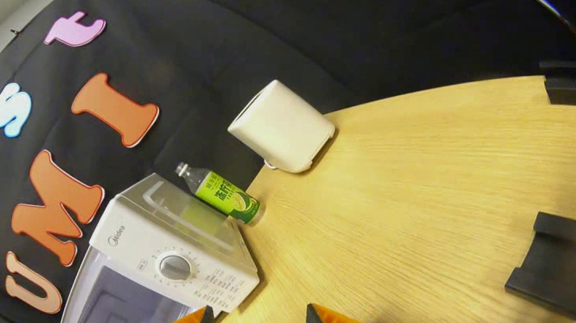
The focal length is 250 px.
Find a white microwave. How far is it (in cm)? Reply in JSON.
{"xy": [173, 254], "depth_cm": 28.8}
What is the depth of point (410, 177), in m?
0.222
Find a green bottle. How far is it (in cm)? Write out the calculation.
Position in the image: (220, 195)
Opposite edges: (177, 166), (255, 216)
Size in the image = √((255 - 177)² + (216 - 166)²) = 93 px
Physical size ≈ 18.6 cm
Depth = focal length × physical size / size in the image = 250 × 18.6 / 93 = 50.0 cm
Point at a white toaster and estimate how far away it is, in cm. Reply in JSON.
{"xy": [284, 123], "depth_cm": 38.7}
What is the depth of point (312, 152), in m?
0.410
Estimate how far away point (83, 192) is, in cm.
65.9
